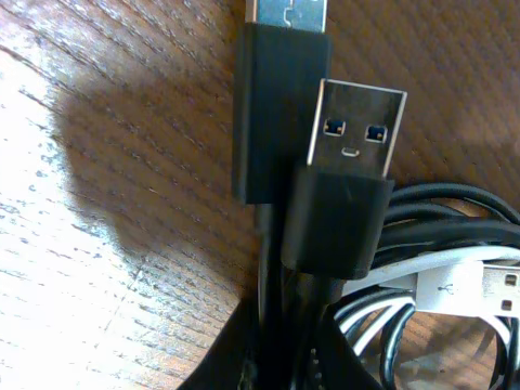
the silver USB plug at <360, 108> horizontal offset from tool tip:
1.3 centimeters right
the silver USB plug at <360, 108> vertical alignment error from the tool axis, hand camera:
6.0 centimeters up
